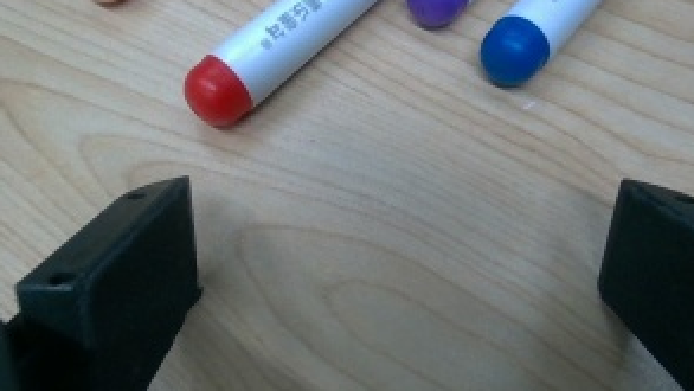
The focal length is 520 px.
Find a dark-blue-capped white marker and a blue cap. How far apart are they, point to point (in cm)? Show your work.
Dark-blue-capped white marker: pixel (538, 27), depth ≈ 11.3 cm
Blue cap: pixel (512, 46), depth ≈ 11.4 cm
Difference in the image plane ≈ 0.7 cm
Depth difference = 11.4 - 11.3 = 0.1 cm
Total distance = √(difference in the image plane² + depth difference²) = √(0.7² + 0.1²) = 0.7 cm
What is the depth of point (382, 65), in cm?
12.7
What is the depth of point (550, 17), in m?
0.115
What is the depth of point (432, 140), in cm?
11.7
